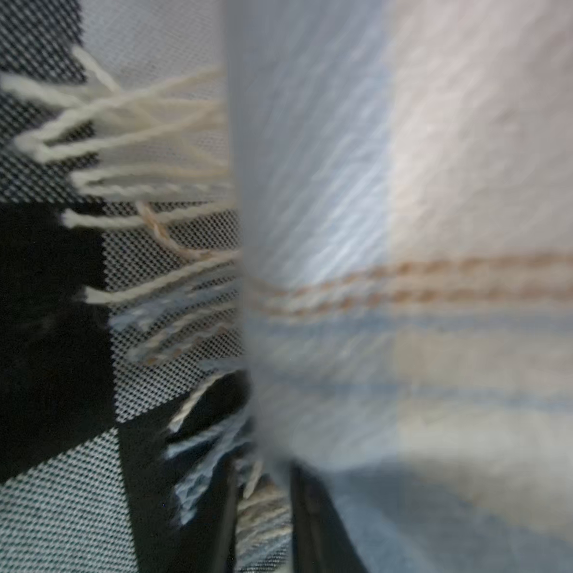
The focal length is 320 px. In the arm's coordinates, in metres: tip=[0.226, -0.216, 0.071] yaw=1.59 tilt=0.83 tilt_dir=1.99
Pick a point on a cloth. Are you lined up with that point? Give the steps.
Cloth: pixel (483, 157)
Going straight down, the gripper lands at: (178, 401)
Gap right in the picture ≈ 0.000 m
Gap up in the picture ≈ 0.076 m
Picture right, in the arm's axes = (cos(yaw), sin(yaw)) = (cos(1.59), sin(1.59)) = (-0.019, 1.000)
Picture up, in the arm's axes = (-sin(yaw), cos(yaw)) = (-1.000, -0.019)
Move = gap right · picture right + gap up · picture up = 0.000 · (-0.019, 1.000) + 0.076 · (-1.000, -0.019) = (-0.076, -0.001) m
New position = tip + move = (0.226, -0.216) + (-0.076, -0.001) = (0.150, -0.217) m
Length of the move = √((-0.076)² + (-0.001)²) = 0.076 m
Lined up (within 0.02 m)? 0.076 ≥ 0.02, so no
